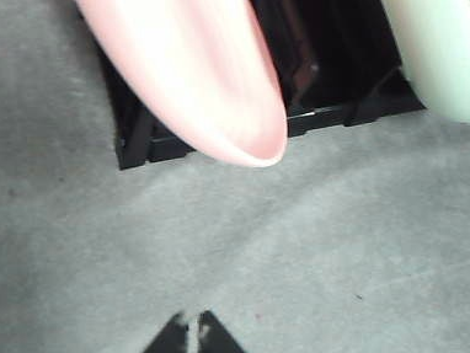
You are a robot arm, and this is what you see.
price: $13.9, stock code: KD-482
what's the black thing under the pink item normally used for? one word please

holding

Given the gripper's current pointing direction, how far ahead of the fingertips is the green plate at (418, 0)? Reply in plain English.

About 16.0 centimetres, forward only.

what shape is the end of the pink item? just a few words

rounded and curved

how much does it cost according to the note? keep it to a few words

$13.9

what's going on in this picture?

a pink dish and a pale green one are sitting in a black rack on a grey surface, with dark gripper tips at the bottom edge.

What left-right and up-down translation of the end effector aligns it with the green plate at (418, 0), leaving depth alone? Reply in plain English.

That's 9.9 centimetres to the right and 6.5 centimetres up.

